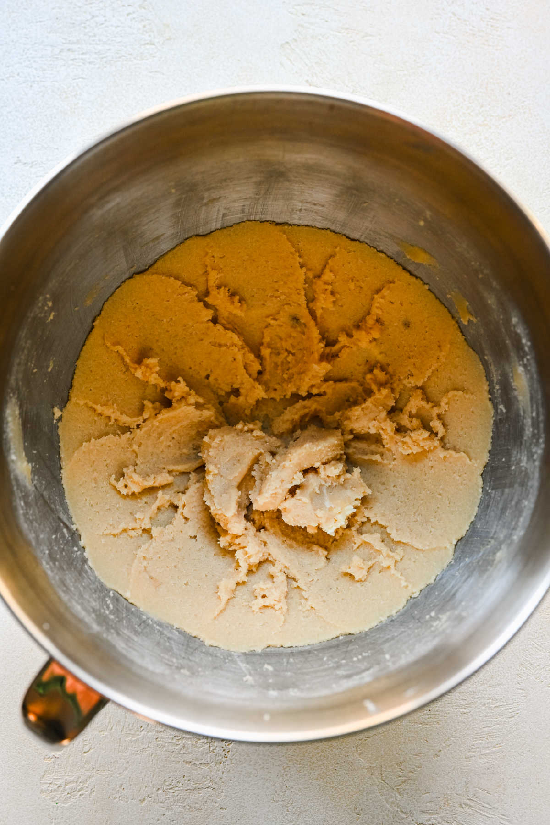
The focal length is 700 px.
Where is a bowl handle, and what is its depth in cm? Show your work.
Position in the image: (59, 705)
Edges: (53, 659), (63, 744)
Size in pixels = √((63 - 53)² + (744 - 659)²) = 86 px
True size ≈ 3.2 cm
Distance = focal length · true size / size in pixels = 700 · 3.2 / 86 = 26.0 cm
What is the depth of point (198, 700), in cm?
28.0
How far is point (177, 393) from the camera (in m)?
0.335
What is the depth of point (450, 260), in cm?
31.0
